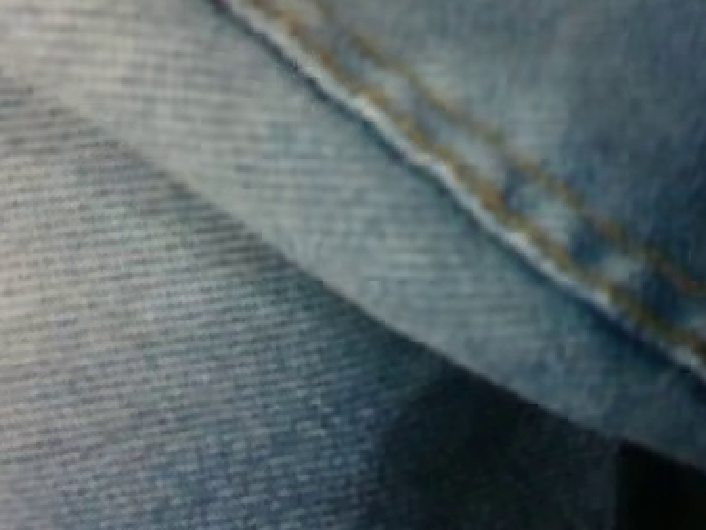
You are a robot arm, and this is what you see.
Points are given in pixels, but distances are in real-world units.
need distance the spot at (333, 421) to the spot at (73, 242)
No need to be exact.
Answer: About 3 centimetres
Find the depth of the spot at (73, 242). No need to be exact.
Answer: About 11 centimetres
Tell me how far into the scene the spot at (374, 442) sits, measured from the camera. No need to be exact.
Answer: About 11 centimetres
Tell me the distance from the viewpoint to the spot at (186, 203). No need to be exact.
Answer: About 11 centimetres
